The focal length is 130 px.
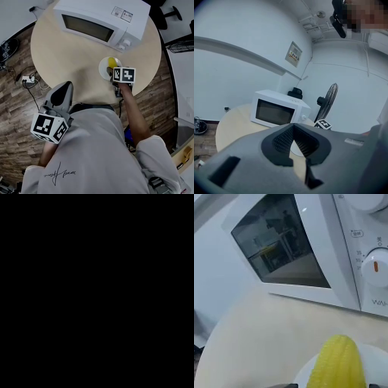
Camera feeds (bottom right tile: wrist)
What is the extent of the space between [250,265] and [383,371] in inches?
16.10

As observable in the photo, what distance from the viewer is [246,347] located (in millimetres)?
302

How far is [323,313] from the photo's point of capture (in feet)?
0.844

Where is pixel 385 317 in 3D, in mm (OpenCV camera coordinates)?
(150, 38, 171)

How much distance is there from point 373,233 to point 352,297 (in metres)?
0.096

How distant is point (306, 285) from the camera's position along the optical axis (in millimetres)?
266

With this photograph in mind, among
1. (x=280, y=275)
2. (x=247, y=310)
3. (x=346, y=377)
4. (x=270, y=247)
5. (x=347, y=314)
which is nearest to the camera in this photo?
(x=346, y=377)

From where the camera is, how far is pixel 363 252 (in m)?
0.127

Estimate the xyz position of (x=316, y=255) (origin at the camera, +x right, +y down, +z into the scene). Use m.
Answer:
(0.030, -0.044, 0.161)

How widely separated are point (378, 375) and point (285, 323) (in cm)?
22.2

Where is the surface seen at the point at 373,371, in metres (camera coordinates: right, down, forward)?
(0.095, 0.094, 0.113)

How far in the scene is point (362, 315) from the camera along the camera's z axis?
0.201 metres

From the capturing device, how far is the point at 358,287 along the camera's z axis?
16.2 centimetres

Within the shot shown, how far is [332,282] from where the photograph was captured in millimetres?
178

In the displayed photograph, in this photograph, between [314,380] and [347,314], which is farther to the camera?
[347,314]

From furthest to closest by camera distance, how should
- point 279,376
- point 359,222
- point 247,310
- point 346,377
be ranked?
point 247,310 → point 279,376 → point 359,222 → point 346,377

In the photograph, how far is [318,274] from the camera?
21.7 cm

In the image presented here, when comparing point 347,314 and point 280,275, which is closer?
point 347,314

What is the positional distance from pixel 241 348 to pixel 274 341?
0.104m

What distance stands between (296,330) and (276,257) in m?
0.154

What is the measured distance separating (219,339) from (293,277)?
1.095ft

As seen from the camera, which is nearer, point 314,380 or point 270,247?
point 314,380

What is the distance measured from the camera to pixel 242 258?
0.415 m
